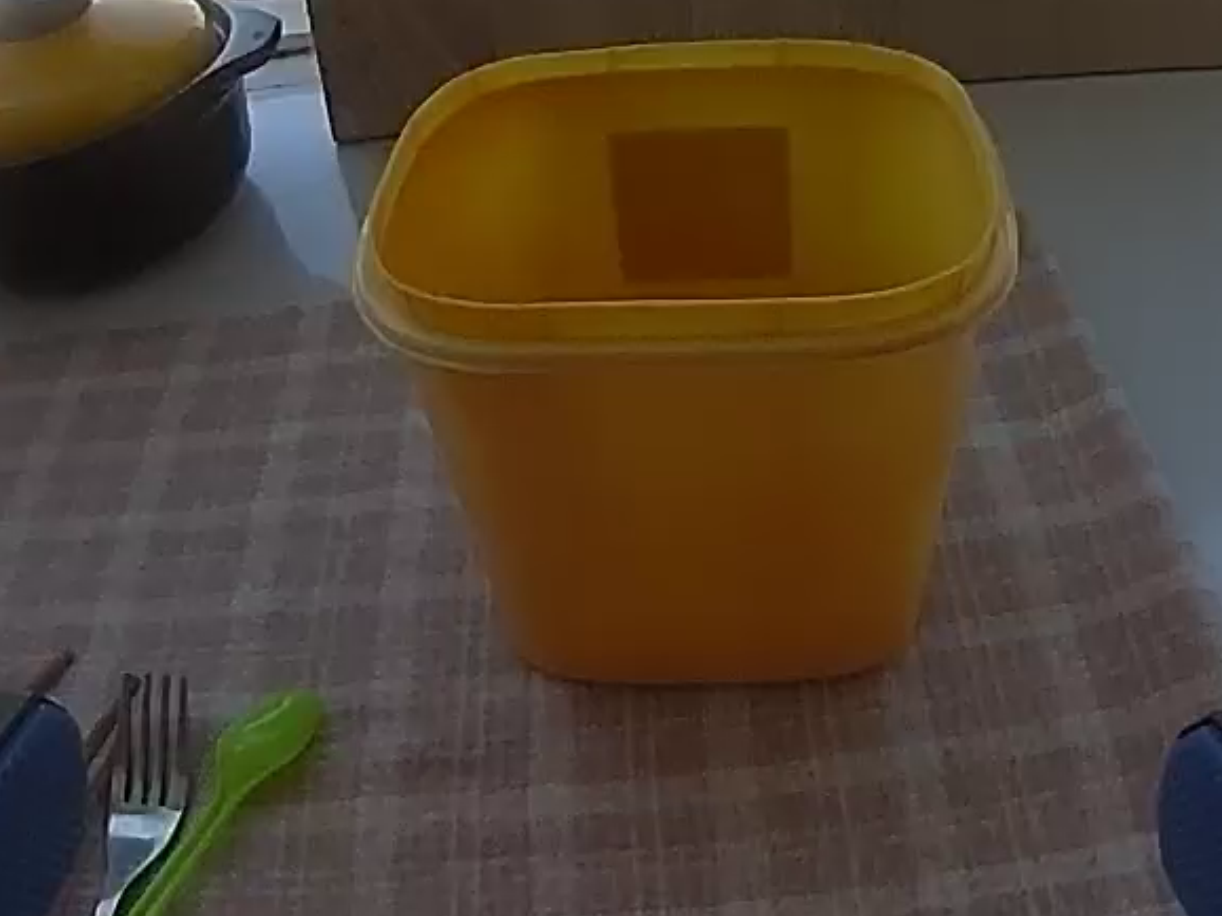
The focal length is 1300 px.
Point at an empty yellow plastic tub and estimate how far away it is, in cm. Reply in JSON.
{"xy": [699, 368], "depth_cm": 26.0}
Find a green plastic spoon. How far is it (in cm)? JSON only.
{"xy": [161, 885], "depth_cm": 30.4}
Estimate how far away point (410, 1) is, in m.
0.570
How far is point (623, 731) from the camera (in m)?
0.342
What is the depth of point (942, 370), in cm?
26.7
